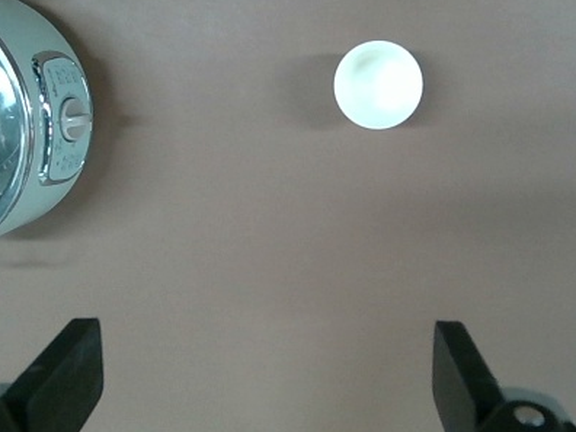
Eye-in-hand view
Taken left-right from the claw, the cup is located seventy-nine millimetres right.
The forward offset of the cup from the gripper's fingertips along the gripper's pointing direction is three hundred sixty-nine millimetres.
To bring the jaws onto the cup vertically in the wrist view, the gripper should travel eighty-seven millimetres up.
